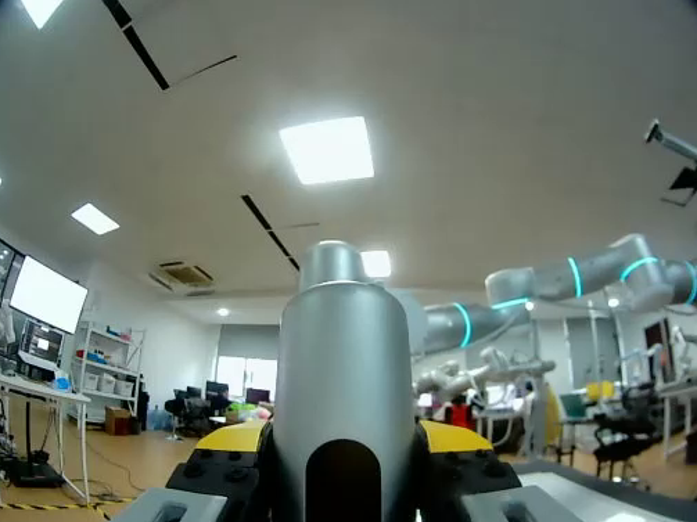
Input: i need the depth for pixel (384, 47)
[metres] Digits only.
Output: 1.339
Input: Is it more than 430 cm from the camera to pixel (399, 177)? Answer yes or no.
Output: No
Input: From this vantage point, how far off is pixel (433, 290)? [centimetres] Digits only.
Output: 421.9
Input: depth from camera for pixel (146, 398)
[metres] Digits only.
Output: 3.676
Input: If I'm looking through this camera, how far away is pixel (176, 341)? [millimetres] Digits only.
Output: 4850
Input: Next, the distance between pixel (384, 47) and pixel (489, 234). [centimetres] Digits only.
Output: 227.1
